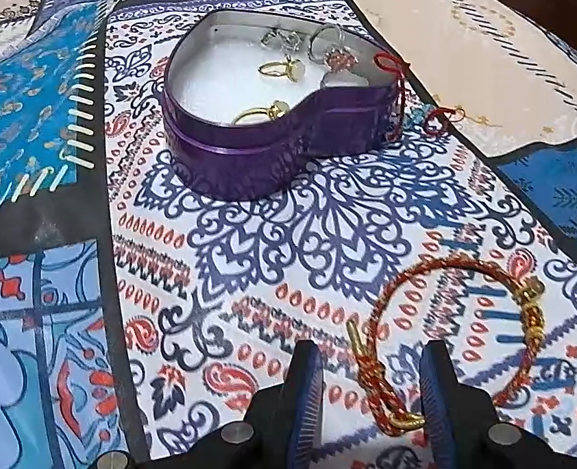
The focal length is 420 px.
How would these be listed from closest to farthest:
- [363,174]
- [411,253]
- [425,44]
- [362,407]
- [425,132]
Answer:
[362,407] < [411,253] < [363,174] < [425,132] < [425,44]

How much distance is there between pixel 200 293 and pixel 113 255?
1.85 inches

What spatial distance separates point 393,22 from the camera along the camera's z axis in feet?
0.848

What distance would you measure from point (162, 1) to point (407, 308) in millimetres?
256

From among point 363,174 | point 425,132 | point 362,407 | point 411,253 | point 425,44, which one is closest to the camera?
point 362,407

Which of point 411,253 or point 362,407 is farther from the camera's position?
point 411,253

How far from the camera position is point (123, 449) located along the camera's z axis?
116mm

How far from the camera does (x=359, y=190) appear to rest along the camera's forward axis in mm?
162

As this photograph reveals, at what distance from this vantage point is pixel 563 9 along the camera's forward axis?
1494 millimetres

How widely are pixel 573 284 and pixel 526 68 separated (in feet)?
0.614

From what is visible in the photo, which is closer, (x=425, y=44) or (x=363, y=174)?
(x=363, y=174)

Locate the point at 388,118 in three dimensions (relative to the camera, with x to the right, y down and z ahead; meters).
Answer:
(0.043, -0.051, 0.178)

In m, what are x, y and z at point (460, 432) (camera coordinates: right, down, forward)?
(0.033, 0.040, 0.073)

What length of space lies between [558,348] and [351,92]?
4.65 inches

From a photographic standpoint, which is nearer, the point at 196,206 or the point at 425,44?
the point at 196,206

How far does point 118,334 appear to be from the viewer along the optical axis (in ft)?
0.457

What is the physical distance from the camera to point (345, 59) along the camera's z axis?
7.08 inches

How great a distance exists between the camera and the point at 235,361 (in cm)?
12.4

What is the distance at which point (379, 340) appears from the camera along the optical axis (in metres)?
0.126

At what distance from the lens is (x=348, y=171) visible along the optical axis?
169 millimetres

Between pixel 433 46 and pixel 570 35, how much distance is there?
1933 mm

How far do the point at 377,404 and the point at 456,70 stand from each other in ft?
0.674

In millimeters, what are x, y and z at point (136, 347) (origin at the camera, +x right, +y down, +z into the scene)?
(-54, 38, 136)
